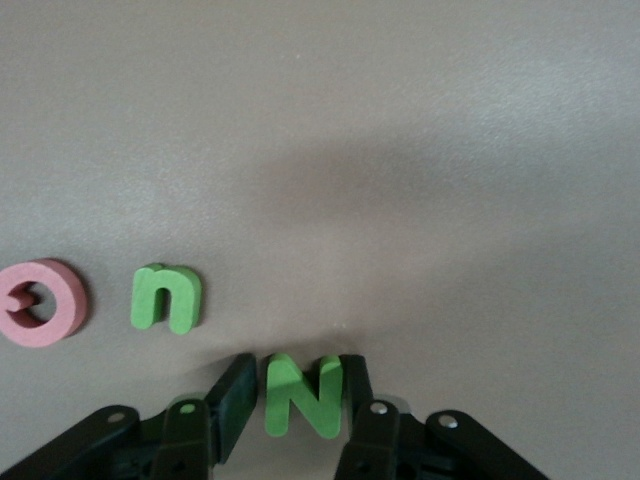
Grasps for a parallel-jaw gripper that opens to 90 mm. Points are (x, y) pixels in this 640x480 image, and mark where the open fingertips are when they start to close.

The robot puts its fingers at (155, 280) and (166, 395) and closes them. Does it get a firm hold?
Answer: No

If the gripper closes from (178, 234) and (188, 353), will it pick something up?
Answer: Yes

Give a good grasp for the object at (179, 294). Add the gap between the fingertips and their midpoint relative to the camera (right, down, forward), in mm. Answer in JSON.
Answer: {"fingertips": [[109, 287], [230, 304]], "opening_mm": 47, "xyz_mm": [-59, 20, 150]}

